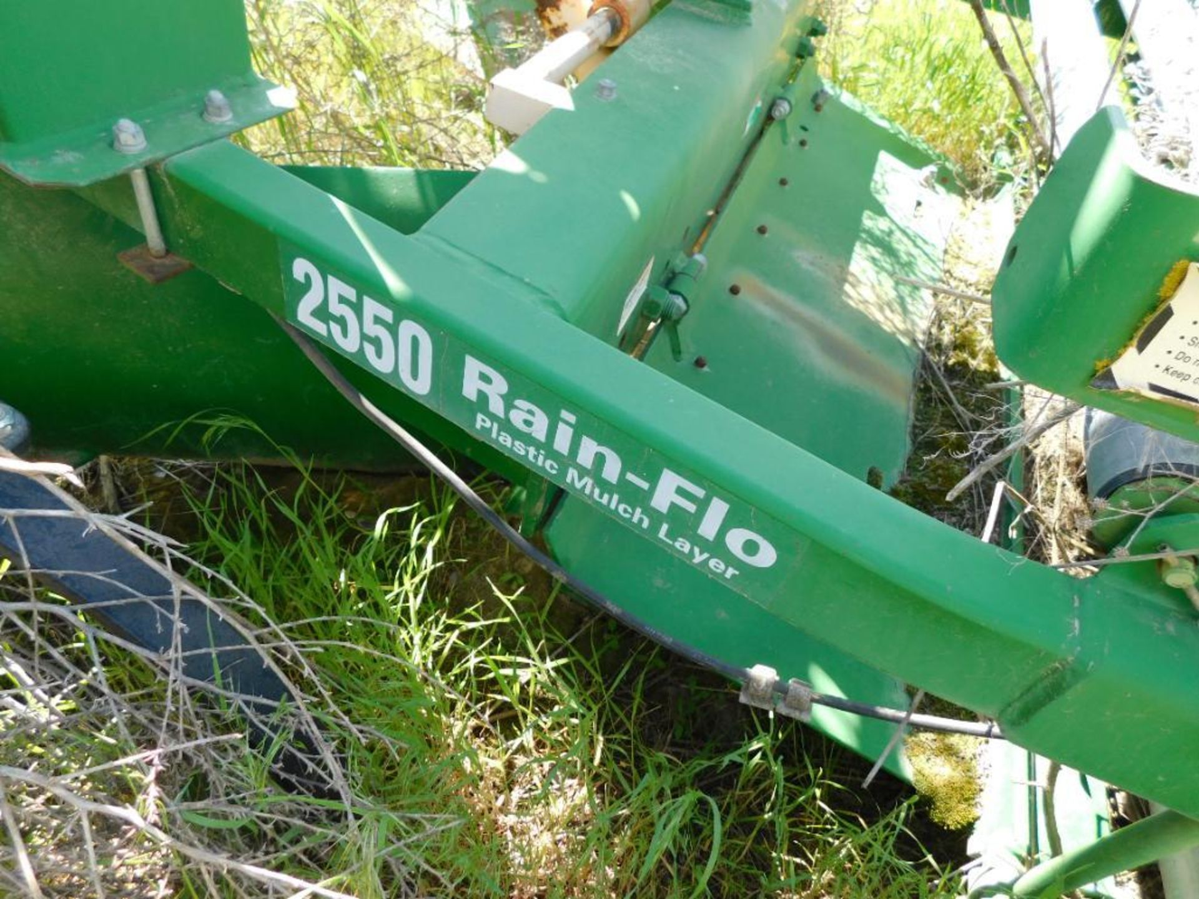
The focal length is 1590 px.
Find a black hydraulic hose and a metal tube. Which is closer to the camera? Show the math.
Black hydraulic hose: at (581, 586), depth ≈ 138.6 cm
Metal tube: at (573, 48), depth ≈ 152.8 cm
Depths: 138.6 < 152.8
Closer: black hydraulic hose
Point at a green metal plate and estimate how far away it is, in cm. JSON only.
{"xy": [819, 286], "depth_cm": 185.6}
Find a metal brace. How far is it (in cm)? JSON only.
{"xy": [767, 692], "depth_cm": 130.1}
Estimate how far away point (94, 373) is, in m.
1.402
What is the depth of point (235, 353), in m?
1.407
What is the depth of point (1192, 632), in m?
1.105
